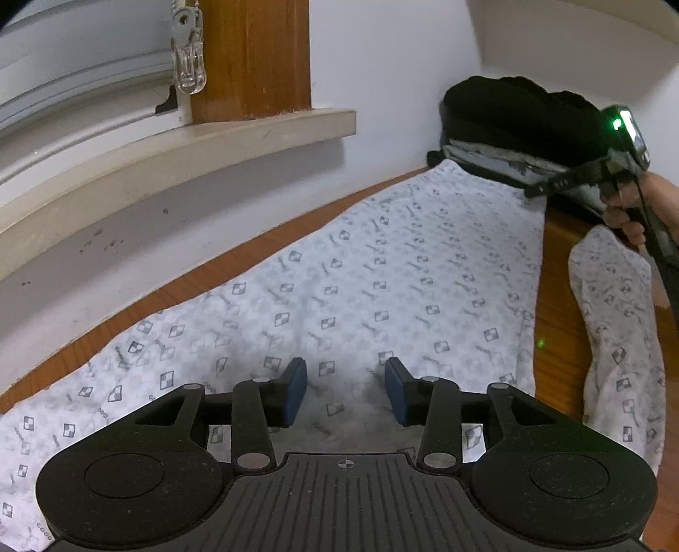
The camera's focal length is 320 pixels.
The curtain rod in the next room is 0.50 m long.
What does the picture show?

A black gripper faces a pale patterned cloth spread on a brown wooden surface, with folded dark fabric behind it and a hand holding a black device with a green light at the right.

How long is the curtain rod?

0.50 m

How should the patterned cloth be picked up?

Pinch a fold or edge gently

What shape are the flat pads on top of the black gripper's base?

Round

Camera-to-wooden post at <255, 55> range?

0.199 m

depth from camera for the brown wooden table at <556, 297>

0.220 m

